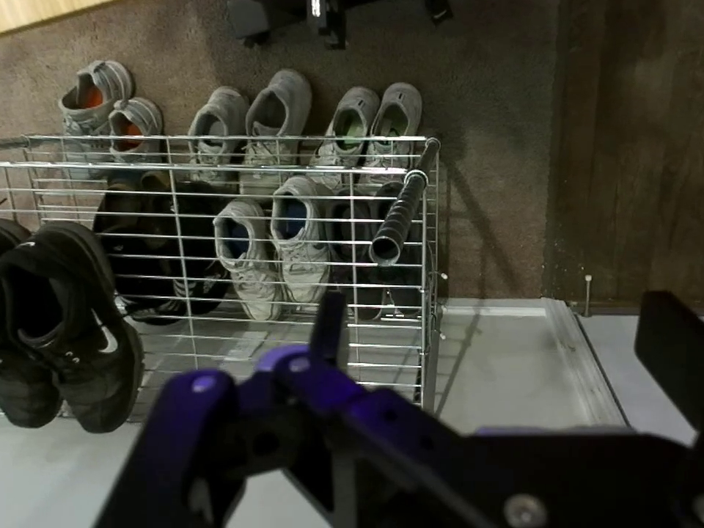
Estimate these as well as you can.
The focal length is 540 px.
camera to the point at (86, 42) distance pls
137.7 centimeters, roughly.

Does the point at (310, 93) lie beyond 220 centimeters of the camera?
No

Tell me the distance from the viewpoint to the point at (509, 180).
Somewhere near 127.5 centimeters.

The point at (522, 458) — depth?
The point at (522, 458) sits about 8.9 centimeters away.

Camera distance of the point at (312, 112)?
Roughly 131.6 centimeters from the viewpoint.

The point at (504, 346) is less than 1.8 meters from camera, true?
Yes

